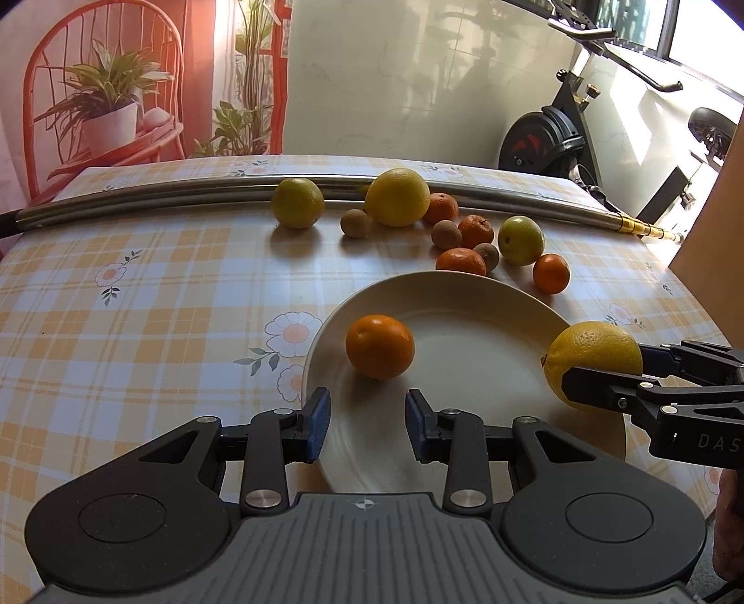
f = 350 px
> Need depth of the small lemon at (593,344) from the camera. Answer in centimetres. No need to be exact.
I'd estimate 16 centimetres.
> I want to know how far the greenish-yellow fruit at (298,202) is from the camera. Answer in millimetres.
Approximately 284 millimetres.
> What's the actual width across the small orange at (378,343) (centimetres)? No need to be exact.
About 4 centimetres, judging by the image.
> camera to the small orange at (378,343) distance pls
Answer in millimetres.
Roughly 176 millimetres.
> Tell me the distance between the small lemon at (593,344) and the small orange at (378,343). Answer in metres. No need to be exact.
Best guess: 0.12 metres.
